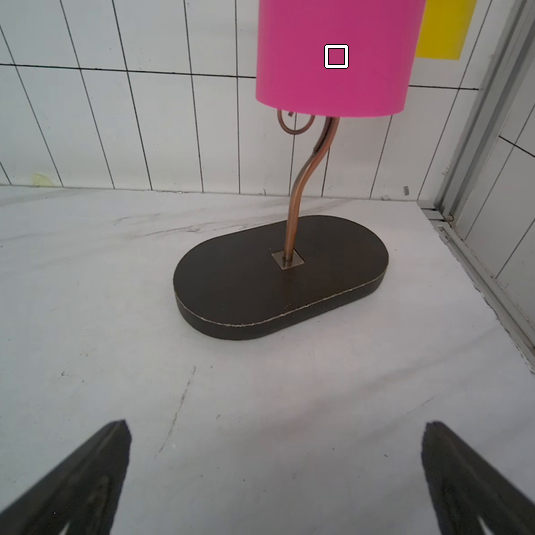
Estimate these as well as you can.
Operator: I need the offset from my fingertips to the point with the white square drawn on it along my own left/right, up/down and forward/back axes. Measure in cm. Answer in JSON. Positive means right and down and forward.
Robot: {"right_cm": 2.6, "down_cm": -10.7, "forward_cm": 9.5}
